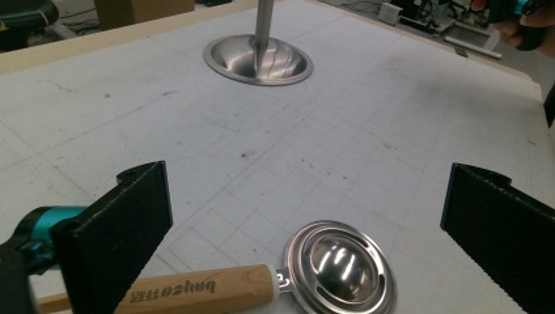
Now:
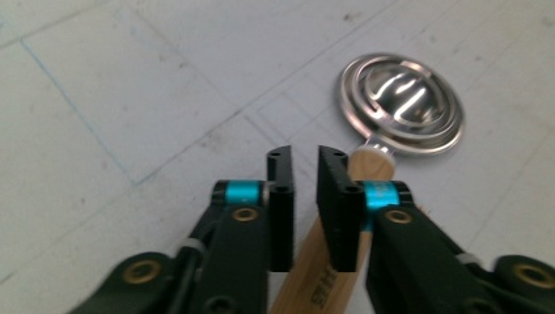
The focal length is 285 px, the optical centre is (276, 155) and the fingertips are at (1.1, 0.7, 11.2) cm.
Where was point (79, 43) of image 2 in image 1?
out of view
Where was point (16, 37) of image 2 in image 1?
out of view
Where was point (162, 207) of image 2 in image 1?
out of view
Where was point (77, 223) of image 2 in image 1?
out of view
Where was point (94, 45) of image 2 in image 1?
[7, 202]
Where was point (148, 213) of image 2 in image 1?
out of view
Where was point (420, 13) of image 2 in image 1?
[300, 146]
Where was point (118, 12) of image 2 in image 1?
[37, 169]
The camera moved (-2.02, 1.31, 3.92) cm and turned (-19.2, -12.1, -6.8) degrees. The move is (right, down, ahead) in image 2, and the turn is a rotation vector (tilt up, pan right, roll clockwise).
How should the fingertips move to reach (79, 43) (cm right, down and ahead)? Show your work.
Same point in image 1: out of view, so can't triangulate
Depth ≈ 16.7 cm
Right of the camera ≈ -11.7 cm
Down from the camera ≈ -6.7 cm
Offset = (right, down, depth) − fingertips = (-11.7, -6.7, 16.7) − (1.1, 0.7, 11.2) = (-12.8, -7.4, 5.5) cm
Would closing now pinch that exact spot? no
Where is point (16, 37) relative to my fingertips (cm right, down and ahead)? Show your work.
Same point in image 1: out of view, so can't triangulate
Depth ≈ 16.6 cm
Right of the camera ≈ -15.3 cm
Down from the camera ≈ -7.0 cm
Offset = (right, down, depth) − fingertips = (-15.3, -7.0, 16.6) − (1.1, 0.7, 11.2) = (-16.4, -7.7, 5.4) cm
Would closing now pinch that exact spot? no
